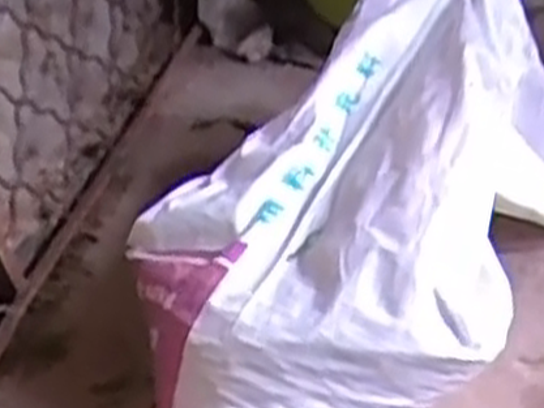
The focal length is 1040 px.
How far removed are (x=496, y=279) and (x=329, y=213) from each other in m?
0.193

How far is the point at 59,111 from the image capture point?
1.570 metres

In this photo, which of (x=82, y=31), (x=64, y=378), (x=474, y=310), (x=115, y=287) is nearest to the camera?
(x=474, y=310)

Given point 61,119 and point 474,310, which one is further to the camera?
point 61,119

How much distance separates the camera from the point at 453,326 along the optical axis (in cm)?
100.7

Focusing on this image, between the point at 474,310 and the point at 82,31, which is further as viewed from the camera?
the point at 82,31

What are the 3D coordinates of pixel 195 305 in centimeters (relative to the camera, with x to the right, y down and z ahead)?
(-7.7, 10.3, 106.0)

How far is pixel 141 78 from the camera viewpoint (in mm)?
1901

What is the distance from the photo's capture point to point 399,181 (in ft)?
3.462

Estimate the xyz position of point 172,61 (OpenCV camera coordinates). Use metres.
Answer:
(-0.188, -0.272, 2.028)

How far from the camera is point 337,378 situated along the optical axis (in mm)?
1003

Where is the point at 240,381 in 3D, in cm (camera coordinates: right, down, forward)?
(-3.0, 17.2, 101.3)

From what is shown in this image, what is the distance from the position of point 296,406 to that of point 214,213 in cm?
24.6

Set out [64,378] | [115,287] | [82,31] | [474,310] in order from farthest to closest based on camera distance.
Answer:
1. [82,31]
2. [115,287]
3. [64,378]
4. [474,310]

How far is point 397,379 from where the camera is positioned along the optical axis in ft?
3.311

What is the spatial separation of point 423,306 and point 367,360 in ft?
0.246

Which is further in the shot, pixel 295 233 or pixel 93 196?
pixel 93 196

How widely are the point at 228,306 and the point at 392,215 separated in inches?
7.34

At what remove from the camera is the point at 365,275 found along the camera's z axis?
1.020 m

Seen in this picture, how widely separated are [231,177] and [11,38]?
0.495m

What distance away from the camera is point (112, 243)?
4.943 ft

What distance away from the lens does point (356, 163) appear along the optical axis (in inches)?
45.71

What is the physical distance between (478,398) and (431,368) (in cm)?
9.8
